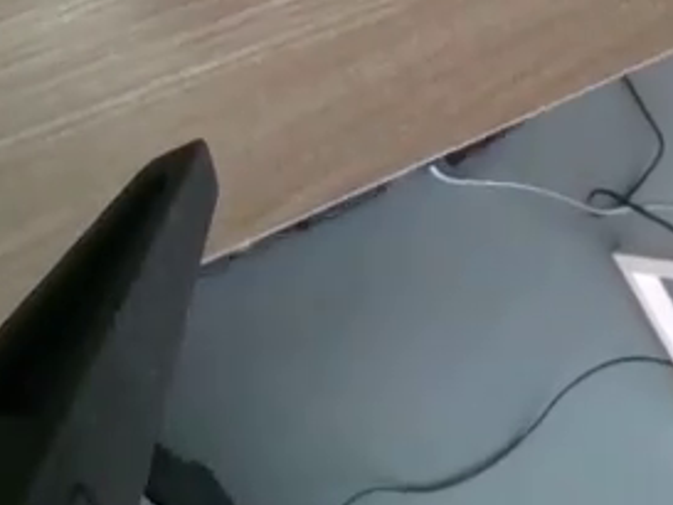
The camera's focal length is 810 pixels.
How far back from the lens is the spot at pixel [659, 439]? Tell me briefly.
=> 4.5 feet, roughly.
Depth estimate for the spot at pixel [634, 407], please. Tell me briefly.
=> I'd estimate 4.5 feet.
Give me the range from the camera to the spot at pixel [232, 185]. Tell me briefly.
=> Roughly 1.0 feet.
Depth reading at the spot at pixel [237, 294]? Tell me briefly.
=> 4.2 feet, roughly.
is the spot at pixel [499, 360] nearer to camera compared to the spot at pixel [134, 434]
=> no
